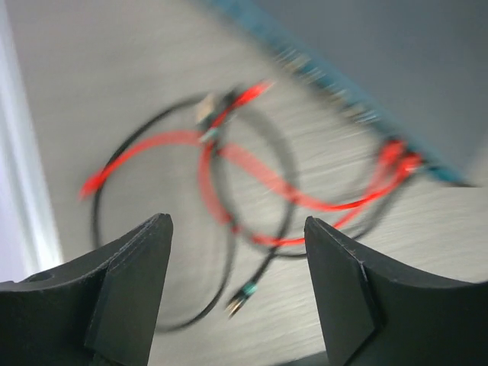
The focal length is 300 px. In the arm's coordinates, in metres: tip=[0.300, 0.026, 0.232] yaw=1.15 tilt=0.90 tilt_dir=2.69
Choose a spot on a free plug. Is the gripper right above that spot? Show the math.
Free plug: at (240, 299)
Spot straight below the gripper: (231, 204)
Gap right in the image ≈ 0.011 m
Gap up in the image ≈ -0.118 m
Image right, in the arm's axes = (cos(yaw), sin(yaw)) = (cos(1.15), sin(1.15)) = (0.408, 0.913)
Image up, in the arm's axes = (-sin(yaw), cos(yaw)) = (-0.913, 0.408)
Move = gap right × image right + gap up × image up = 0.011 × (0.408, 0.913) + (-0.118) × (-0.913, 0.408) = (0.112, -0.038) m
Target = tip + move = (0.300, 0.026) + (0.112, -0.038) = (0.412, -0.012) m
Length of the move = √(0.112² + (-0.038)²) = 0.118 m
Lined up (within 0.02 m)? 0.118 ≥ 0.02, so no
